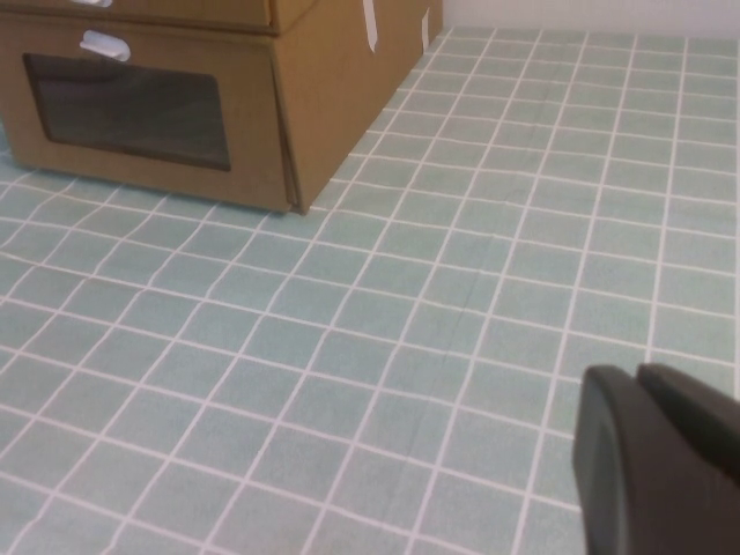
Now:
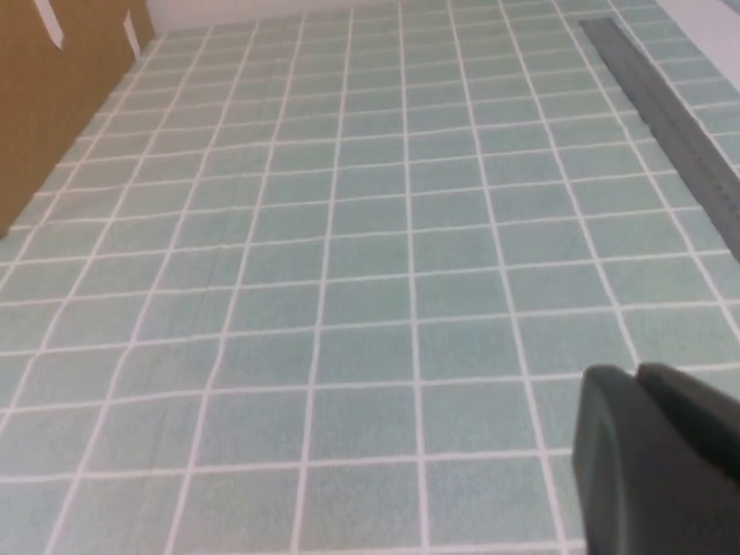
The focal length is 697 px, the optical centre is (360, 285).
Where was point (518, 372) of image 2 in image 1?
hidden
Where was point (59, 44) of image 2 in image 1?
[373, 47]
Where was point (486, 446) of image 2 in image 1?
hidden
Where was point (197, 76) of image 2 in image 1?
[476, 84]
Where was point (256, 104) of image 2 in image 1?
[527, 128]
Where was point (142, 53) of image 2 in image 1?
[429, 48]
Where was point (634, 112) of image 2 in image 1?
out of view
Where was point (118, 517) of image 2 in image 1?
[381, 487]
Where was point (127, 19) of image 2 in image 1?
[425, 15]
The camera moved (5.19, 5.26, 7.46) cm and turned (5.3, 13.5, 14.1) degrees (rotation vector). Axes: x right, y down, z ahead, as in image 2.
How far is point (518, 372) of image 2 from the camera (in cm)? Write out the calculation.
Match in image 1: hidden, so can't triangulate
Estimated depth ≈ 31.4 cm
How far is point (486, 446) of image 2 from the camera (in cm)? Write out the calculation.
Match in image 1: hidden, so can't triangulate
Estimated depth ≈ 28.5 cm
